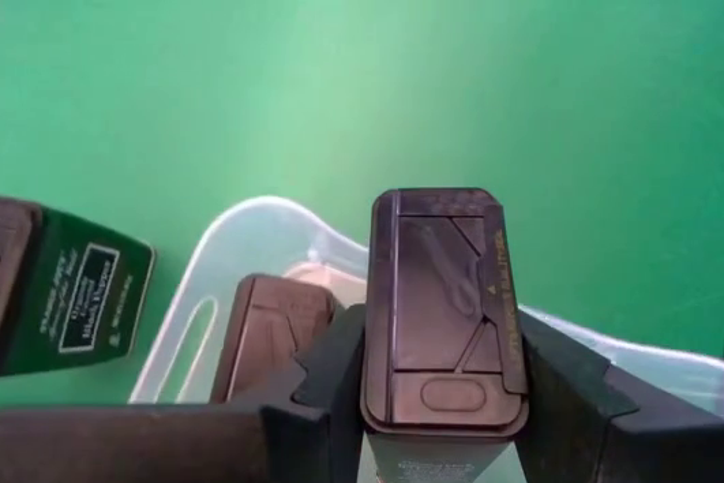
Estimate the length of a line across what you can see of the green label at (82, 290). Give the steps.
Actual span ≈ 5.6 cm
Edges: (64, 366), (98, 225)
Apparent span = √((98 - 64)² + (366 - 225)²) = 145 px
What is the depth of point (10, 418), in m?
0.04
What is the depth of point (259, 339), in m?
0.13
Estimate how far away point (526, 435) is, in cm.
8.3
